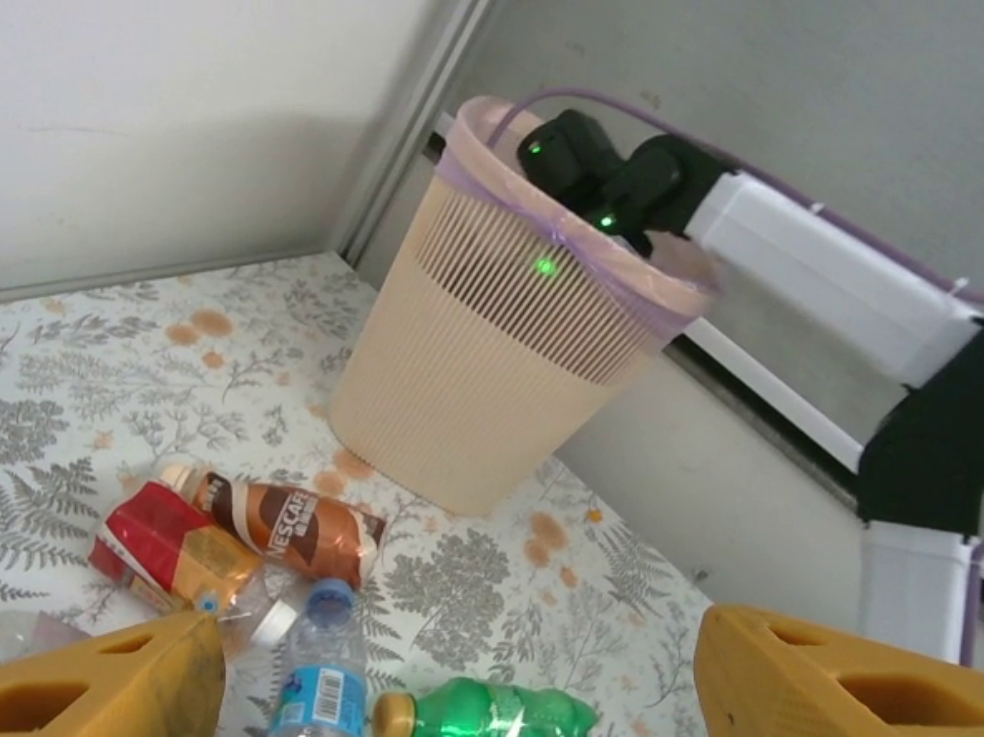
Q: Scanning the gripper left-to-right across the camera view, does it line up with the blue-capped bottle near (312, 688) before or after crossing where it is now?
A: Before.
Q: Should a stitched panorama frame go on the right or left edge to reveal more space on the side of the gripper opposite the blue-capped bottle near (312, 688)?
A: Right.
